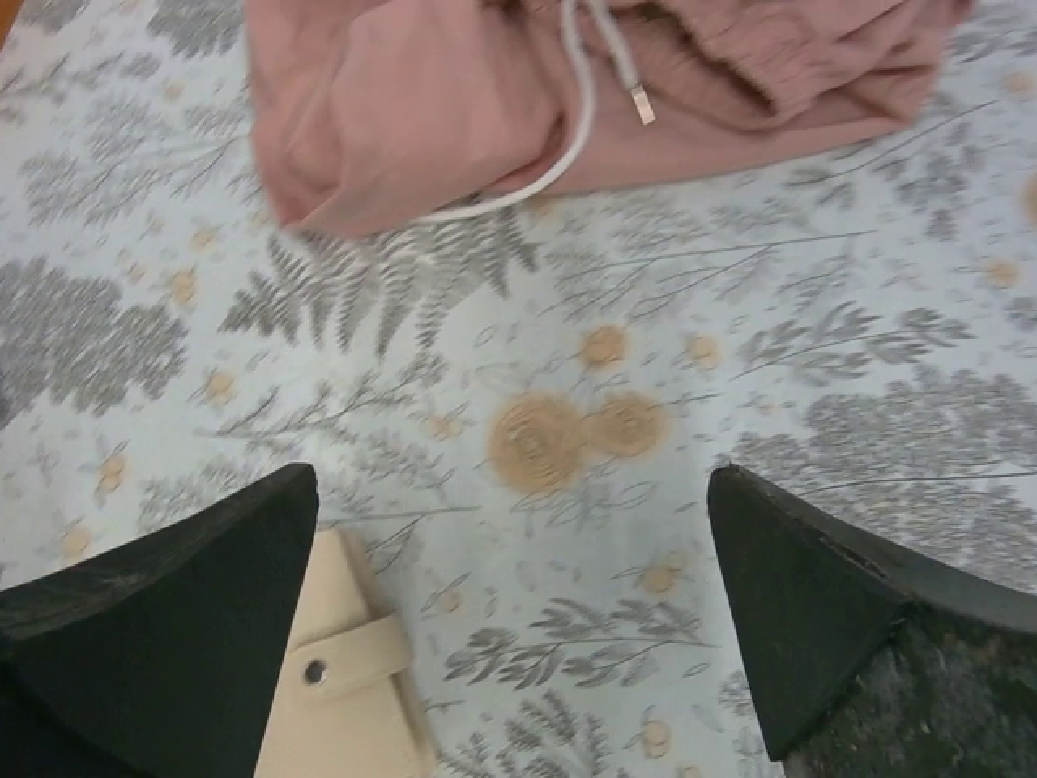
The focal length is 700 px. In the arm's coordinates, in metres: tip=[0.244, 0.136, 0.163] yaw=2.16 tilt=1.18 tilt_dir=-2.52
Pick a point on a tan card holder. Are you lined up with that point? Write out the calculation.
Tan card holder: pixel (349, 722)
Where the gripper would land if it went straight down: (543, 549)
Offset right in the picture: about -0.075 m
Offset up in the picture: about -0.068 m
Picture right, in the arm's axes = (cos(yaw), sin(yaw)) = (cos(2.16), sin(2.16)) = (-0.556, 0.831)
Picture up, in the arm's axes = (-sin(yaw), cos(yaw)) = (-0.831, -0.556)
Move = offset right * picture right + offset up * picture up = -0.075 * (-0.556, 0.831) + (-0.068) * (-0.831, -0.556) = (0.098, -0.025) m
New position = tip + move = (0.244, 0.136) + (0.098, -0.025) = (0.342, 0.111) m
Distance to move = sqrt(0.098^2 + (-0.025)^2) = 0.101 m
Lined up (within 0.02 m)? 0.101 >= 0.02, so no
